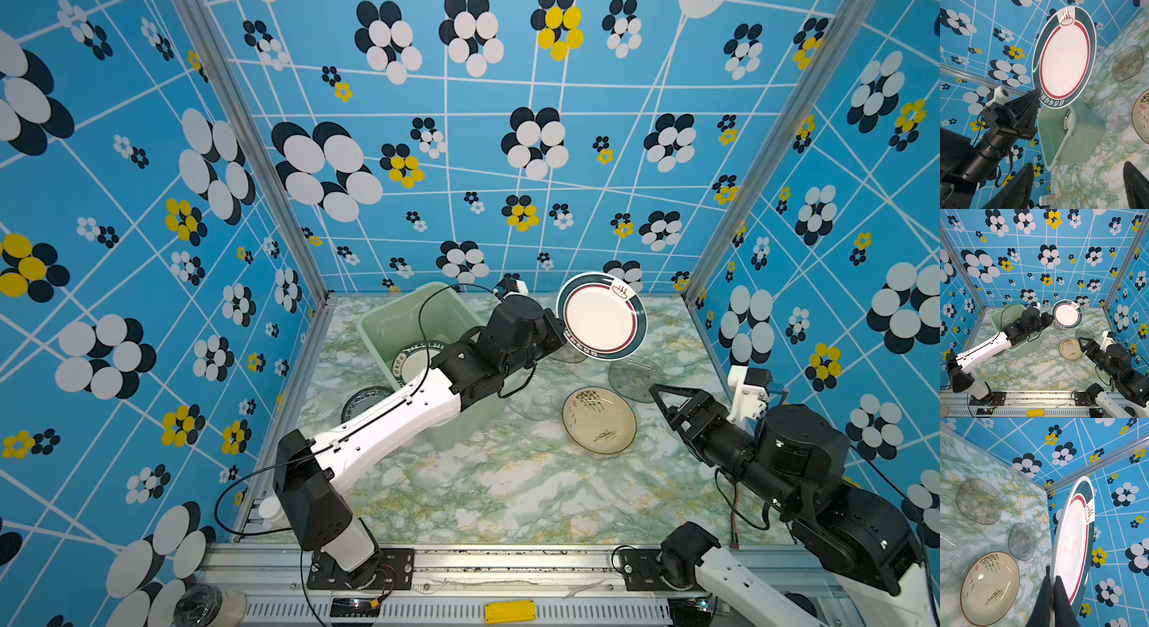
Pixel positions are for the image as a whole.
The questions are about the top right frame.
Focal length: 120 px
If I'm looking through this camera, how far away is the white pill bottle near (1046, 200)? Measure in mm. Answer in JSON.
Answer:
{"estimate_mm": 676}
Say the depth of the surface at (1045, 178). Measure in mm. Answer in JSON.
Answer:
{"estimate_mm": 874}
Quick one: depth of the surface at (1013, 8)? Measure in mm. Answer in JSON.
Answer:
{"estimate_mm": 575}
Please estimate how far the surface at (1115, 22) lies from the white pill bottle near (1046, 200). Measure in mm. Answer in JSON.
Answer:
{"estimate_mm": 966}
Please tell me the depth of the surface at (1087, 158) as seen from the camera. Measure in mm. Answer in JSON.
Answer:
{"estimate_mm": 501}
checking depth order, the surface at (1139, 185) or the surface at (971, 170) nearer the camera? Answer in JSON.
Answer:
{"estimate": "surface at (1139, 185)"}
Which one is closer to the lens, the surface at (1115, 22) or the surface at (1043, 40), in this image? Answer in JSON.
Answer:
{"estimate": "surface at (1043, 40)"}
